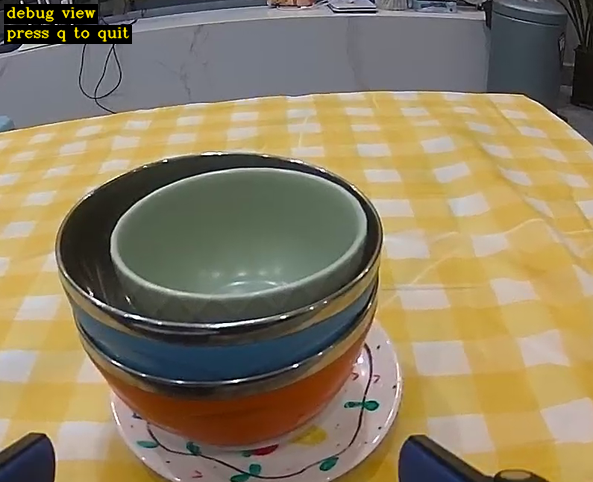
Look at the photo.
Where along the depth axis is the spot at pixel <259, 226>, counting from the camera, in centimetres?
22.0
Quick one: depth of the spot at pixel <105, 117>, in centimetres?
65.8
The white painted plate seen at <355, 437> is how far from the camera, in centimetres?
23.8
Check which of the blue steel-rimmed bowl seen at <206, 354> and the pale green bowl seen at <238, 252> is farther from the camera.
pale green bowl
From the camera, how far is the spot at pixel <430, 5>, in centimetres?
175.0
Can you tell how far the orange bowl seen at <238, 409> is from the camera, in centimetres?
17.8
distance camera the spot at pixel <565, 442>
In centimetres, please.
24.7
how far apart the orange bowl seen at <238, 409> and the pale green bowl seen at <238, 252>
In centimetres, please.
6.2
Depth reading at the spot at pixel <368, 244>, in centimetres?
19.3
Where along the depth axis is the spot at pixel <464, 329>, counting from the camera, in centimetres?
32.2
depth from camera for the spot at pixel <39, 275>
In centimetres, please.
38.2
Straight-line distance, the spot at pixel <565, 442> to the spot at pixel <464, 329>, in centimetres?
9.6
